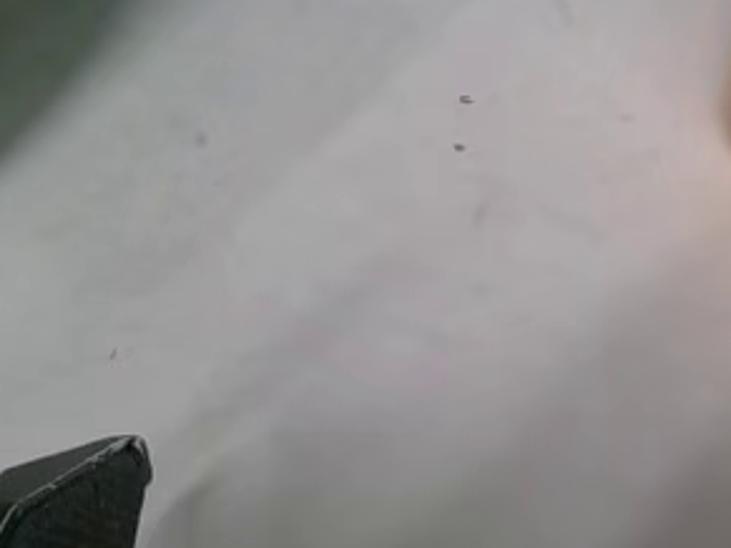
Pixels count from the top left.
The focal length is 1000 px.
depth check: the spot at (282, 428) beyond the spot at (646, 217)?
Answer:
No.
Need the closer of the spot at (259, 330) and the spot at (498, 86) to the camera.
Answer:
spot at (259, 330)
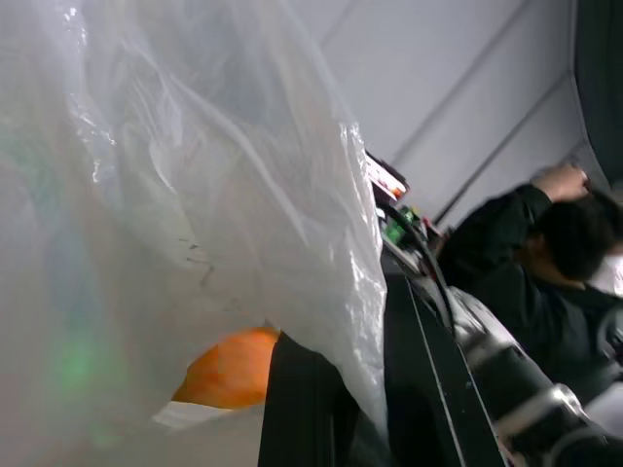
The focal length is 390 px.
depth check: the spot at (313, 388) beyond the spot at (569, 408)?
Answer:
No.
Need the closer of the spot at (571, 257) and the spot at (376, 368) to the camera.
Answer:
spot at (376, 368)
